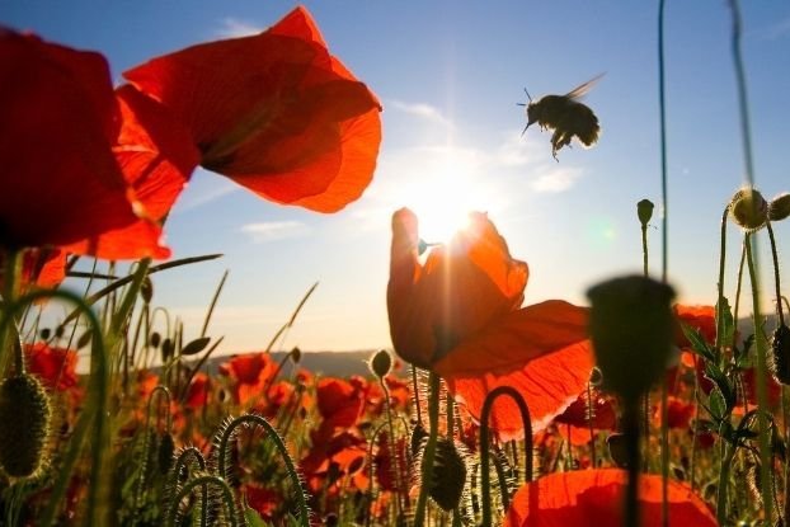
Operator: What depth does the camera see pixel x=4, y=137 at in cm? Return JSON.
Robot: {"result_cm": 21.0}
Operator: Where along the depth axis is the poppy seed pod @ x=631, y=332, counting from the camera in cm? Return JSON.
Robot: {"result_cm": 14.6}
Operator: dist the red poppy flower @ x=484, y=323 to the hairy flower bud @ x=20, y=424 in cm? Return JSON.
Robot: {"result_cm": 11.2}
